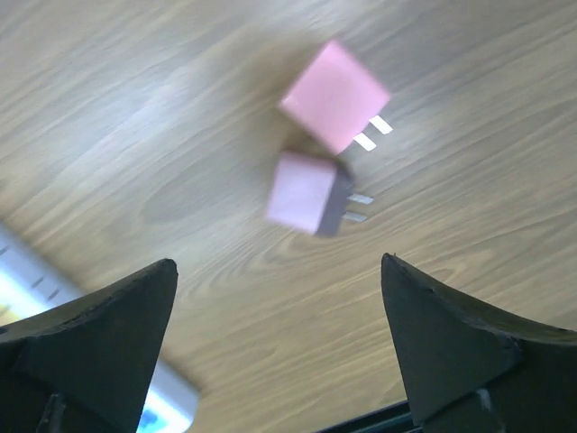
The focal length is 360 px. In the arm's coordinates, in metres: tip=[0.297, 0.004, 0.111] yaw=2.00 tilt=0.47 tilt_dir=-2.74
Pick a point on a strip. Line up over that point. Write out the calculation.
Strip: pixel (18, 271)
Where the gripper would land: (280, 207)
Offset right in the picture ≈ -0.170 m
Offset up in the picture ≈ -0.042 m
Picture right, in the arm's axes = (cos(yaw), sin(yaw)) = (cos(2.00), sin(2.00)) = (-0.416, 0.909)
Picture up, in the arm's axes = (-sin(yaw), cos(yaw)) = (-0.909, -0.416)
Move = offset right × picture right + offset up × picture up = -0.170 × (-0.416, 0.909) + (-0.042) × (-0.909, -0.416) = (0.109, -0.137) m
New position = tip + move = (0.297, 0.004) + (0.109, -0.137) = (0.406, -0.133) m
Distance to move = √(0.109² + (-0.137)²) = 0.175 m
Lined up before moving (within 0.02 m)? 0.175 ≥ 0.02, so no
